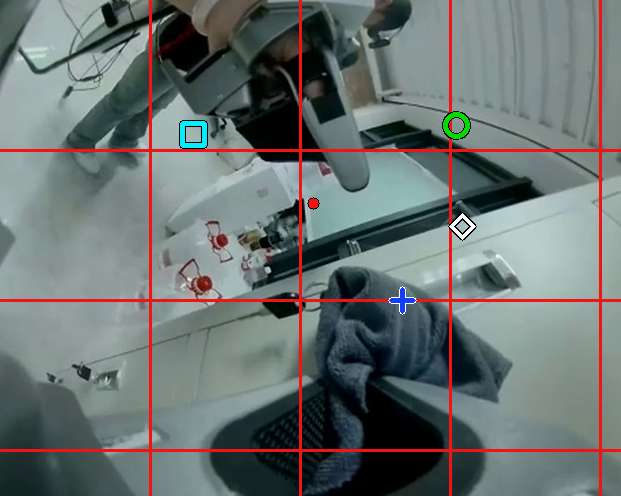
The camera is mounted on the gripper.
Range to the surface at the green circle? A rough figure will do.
Estimated at 183 centimeters.

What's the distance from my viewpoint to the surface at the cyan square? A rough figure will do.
The camera is 201 centimeters from the surface at the cyan square.

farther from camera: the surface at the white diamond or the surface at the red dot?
I'd go with the surface at the red dot.

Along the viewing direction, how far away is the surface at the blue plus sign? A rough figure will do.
It's about 10 centimeters away.

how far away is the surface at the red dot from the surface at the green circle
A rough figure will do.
Around 189 centimeters.

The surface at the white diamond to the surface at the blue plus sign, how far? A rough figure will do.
About 12 centimeters apart.

